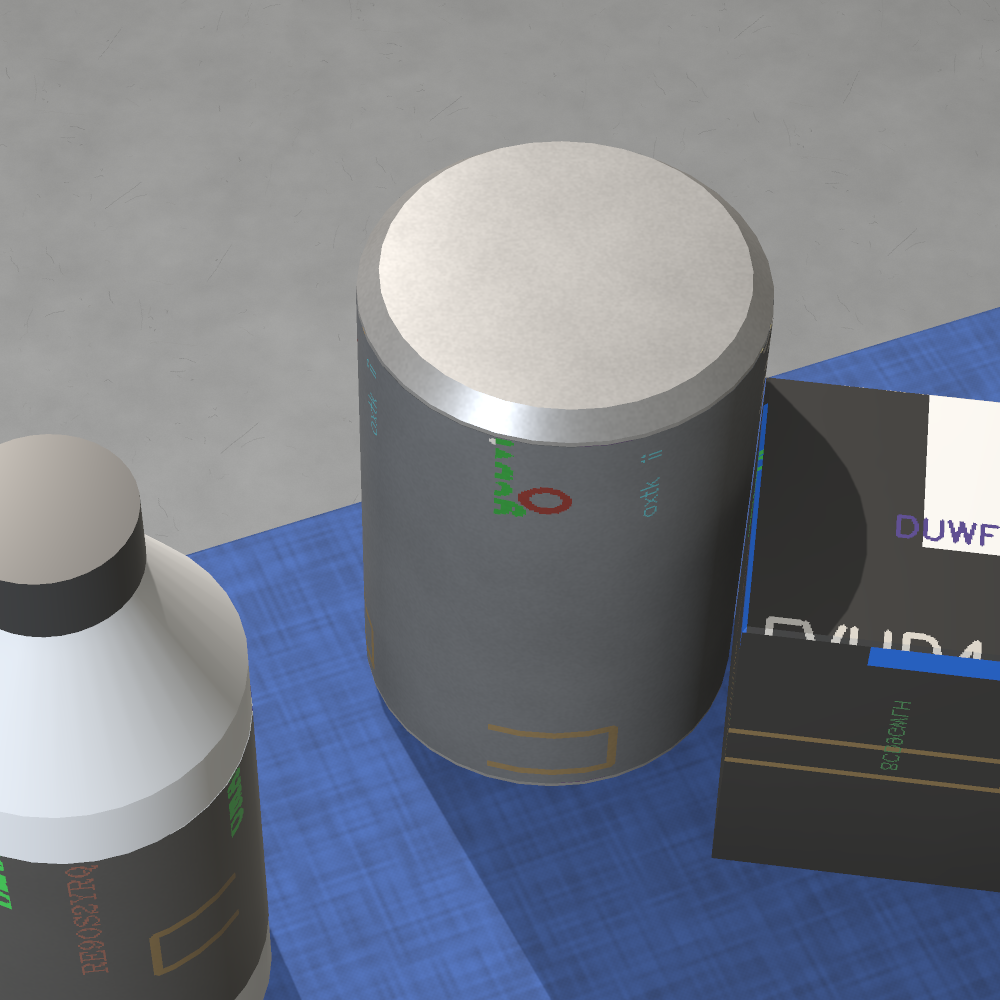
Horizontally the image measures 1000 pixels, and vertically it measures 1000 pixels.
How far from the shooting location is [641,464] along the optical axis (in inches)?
19.64

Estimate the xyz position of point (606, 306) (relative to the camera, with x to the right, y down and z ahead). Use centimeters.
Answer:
(1.9, -3.4, 50.6)

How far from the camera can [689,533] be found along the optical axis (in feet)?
1.713

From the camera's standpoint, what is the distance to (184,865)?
1.575 ft

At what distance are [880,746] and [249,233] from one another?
1415 mm

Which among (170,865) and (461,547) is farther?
(461,547)

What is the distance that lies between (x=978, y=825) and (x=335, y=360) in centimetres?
131.5

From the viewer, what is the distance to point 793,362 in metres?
1.842

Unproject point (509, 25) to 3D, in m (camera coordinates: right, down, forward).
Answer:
(0.007, -0.333, 2.044)

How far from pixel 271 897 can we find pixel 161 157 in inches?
56.68

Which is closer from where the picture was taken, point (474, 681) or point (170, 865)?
point (170, 865)

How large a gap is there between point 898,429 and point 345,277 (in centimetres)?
136.2

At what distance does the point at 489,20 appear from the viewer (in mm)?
2047

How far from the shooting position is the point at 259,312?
1861mm

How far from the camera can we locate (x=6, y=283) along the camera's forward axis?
187.3 centimetres

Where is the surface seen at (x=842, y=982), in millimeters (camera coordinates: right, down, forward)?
(64, 91, 547)

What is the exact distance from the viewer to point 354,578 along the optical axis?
0.607 m

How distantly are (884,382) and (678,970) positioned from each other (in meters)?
0.159

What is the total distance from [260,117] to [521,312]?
1.500m

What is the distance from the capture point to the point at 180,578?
18.48 inches

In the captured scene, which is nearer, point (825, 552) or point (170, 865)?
point (170, 865)
